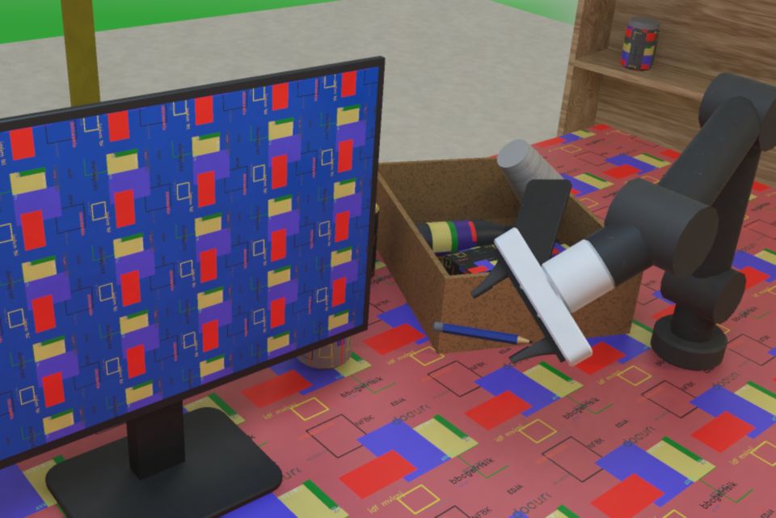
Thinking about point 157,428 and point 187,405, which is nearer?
point 157,428

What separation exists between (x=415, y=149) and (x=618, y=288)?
3.03 meters

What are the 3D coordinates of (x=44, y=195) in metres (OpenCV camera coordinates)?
(-0.295, -0.055, 0.805)

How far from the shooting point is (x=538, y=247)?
1368 mm

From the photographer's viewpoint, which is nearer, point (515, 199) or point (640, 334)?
point (640, 334)

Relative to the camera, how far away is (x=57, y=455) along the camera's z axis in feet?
3.50

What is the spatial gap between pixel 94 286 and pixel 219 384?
0.21 meters

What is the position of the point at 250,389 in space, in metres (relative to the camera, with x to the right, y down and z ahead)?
(-0.175, 0.167, 1.198)

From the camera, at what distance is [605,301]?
1.34 metres

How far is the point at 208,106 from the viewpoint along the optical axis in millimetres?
874

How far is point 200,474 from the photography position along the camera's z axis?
40.87 inches

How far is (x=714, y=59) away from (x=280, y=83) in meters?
1.63

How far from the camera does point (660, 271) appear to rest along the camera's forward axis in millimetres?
1559

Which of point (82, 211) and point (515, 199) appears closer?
point (82, 211)

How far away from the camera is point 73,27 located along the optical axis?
367.2cm

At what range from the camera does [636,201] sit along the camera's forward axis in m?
0.94

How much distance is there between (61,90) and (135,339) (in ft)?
13.53
